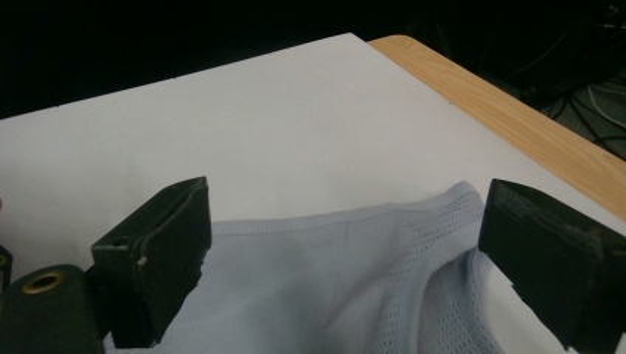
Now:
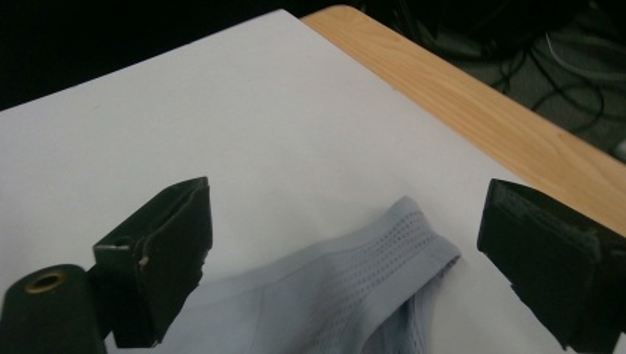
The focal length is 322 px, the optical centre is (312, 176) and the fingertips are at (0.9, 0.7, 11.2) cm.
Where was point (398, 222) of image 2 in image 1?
[458, 197]
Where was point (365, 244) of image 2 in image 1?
[429, 210]
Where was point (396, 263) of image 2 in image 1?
[456, 225]
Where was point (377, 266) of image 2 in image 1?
[441, 225]
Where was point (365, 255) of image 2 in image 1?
[428, 216]
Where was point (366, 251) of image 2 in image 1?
[430, 214]
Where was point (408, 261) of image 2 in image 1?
[468, 225]
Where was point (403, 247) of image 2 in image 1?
[463, 214]
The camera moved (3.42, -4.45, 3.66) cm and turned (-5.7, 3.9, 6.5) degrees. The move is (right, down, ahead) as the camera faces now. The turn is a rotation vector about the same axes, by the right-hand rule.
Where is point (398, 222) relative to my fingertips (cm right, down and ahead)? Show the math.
In image 1: (458, 197)
Lens distortion: small
Without the rotation = (458, 197) rotated by (5.7, -3.9, -6.5) degrees = (432, 150)
Disparity in y = 150 - 222 = -72 px
Pixels from centre = 150 - 176 = -26 px
Depth = (focal length * move down - pixels from centre * move ahead) / disparity = (322 * (-4.45) - (-26) * 3.66) / (-72) = (-1432.9 - (-95.16)) / (-72) = -1337.74 / (-72) = 18.6 cm
Right of the camera = (x - centre x) * depth / focal length = (398 - 312) * 18.6 / 322 = 5.0 cm
Down from the camera = (y - centre y) * depth / focal length = (222 - 176) * 18.6 / 322 = 2.7 cm
From the fingertips = (right, down, depth) - fingertips = (5.0, 2.7, 18.6) - (0.9, 0.7, 11.2) = (4.1, 2.0, 7.4) cm
If I closed now, would that point be between the fingertips? no
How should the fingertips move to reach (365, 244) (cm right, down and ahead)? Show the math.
In image 1: (429, 210)
Lens distortion: small
Without the rotation = (429, 210) rotated by (5.7, -3.9, -6.5) degrees = (406, 166)
Disparity in y = 166 - 244 = -78 px
Pixels from centre = 166 - 176 = -10 px
Depth = (focal length * move down - pixels from centre * move ahead) / disparity = (322 * (-4.45) - (-10) * 3.66) / (-78) = (-1432.9 - (-36.6)) / (-78) = -1396.3 / (-78) = 17.9 cm
Right of the camera = (x - centre x) * depth / focal length = (365 - 312) * 17.9 / 322 = 2.9 cm
Down from the camera = (y - centre y) * depth / focal length = (244 - 176) * 17.9 / 322 = 3.8 cm
From the fingertips = (right, down, depth) - fingertips = (2.9, 3.8, 17.9) - (0.9, 0.7, 11.2) = (2.0, 3.1, 6.7) cm
If I closed now, would that point be between the fingertips? no
